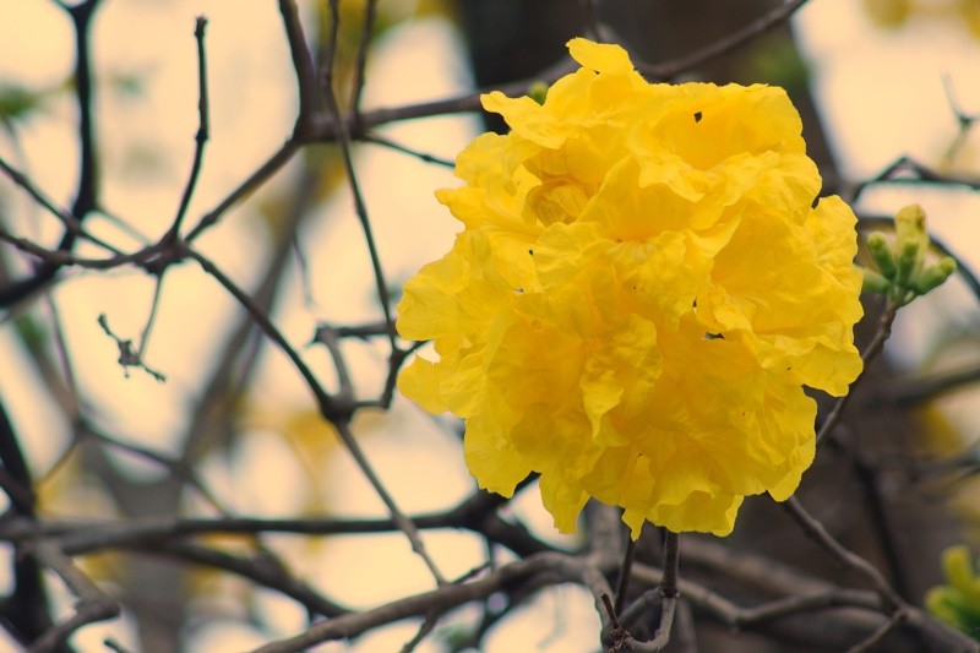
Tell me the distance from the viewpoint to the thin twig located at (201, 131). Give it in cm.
Approximately 68.6 centimetres.
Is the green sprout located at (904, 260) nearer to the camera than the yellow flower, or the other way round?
The yellow flower.
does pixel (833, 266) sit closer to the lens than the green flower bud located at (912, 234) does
Yes.
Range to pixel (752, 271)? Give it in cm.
Approximately 54.7 centimetres.
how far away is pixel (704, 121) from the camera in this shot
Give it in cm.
Approximately 56.7 centimetres.
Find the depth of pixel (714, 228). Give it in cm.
Approximately 54.1 centimetres.
